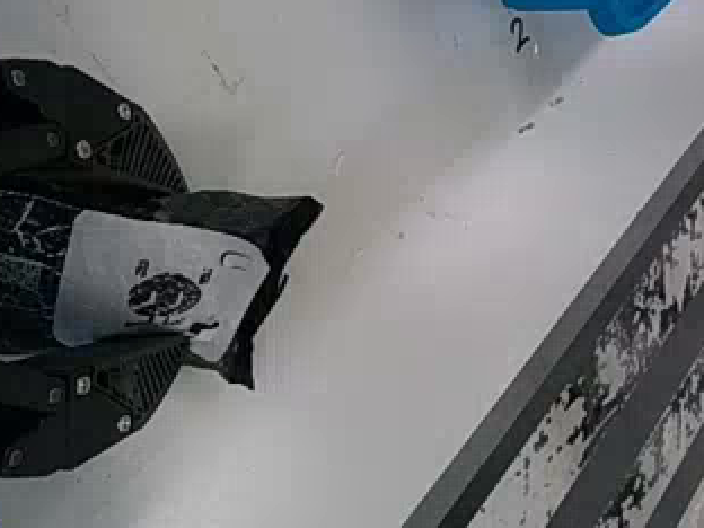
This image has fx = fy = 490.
* **proximity winner the point at column 423, row 174 vs the point at column 614, row 452:** the point at column 423, row 174
* **the point at column 702, row 165 depth from viewpoint:** 212.2 cm
* **the point at column 319, row 44–the point at column 567, row 484 distance:** 206.3 cm
* **more distant: the point at column 567, row 484 or the point at column 319, row 44:** the point at column 567, row 484
* **viewer distance to the point at column 224, row 389:** 23.1 cm
* **distance the point at column 224, row 389 to the point at column 702, row 165:** 250.6 cm
